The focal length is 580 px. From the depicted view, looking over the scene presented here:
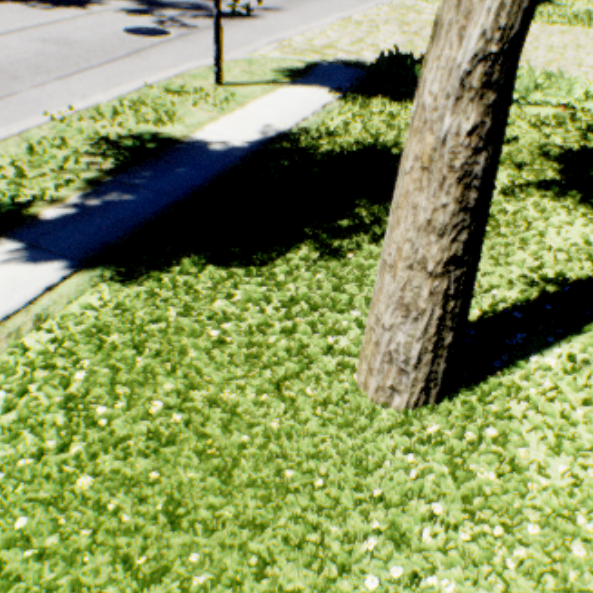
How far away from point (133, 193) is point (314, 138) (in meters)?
3.39

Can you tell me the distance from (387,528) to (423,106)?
9.06 feet

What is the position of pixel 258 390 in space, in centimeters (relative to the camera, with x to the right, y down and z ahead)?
(-29, 80, 507)

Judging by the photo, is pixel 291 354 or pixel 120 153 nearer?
pixel 291 354

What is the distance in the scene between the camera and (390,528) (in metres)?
3.82

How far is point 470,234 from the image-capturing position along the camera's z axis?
12.4 feet

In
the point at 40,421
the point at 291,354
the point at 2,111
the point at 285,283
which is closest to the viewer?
the point at 40,421

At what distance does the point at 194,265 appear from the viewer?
679cm

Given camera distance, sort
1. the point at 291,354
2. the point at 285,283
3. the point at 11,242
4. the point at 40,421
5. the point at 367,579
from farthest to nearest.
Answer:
the point at 11,242 → the point at 285,283 → the point at 291,354 → the point at 40,421 → the point at 367,579

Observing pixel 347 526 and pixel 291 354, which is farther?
pixel 291 354

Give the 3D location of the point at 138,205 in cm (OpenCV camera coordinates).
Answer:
(-196, -118, 786)

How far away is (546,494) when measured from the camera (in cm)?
390

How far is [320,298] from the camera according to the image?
20.0 ft

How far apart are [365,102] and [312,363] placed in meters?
8.00

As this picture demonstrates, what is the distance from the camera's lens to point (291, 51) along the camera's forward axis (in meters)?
14.6

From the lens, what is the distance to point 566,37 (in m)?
18.0

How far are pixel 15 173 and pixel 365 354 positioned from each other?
5773mm

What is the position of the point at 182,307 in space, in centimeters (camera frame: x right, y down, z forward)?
(-110, 10, 608)

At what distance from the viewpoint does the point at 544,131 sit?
32.7ft

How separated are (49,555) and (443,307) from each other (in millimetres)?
3029

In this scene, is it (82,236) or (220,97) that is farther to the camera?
(220,97)

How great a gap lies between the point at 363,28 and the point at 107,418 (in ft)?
52.3

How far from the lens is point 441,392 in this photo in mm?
4667
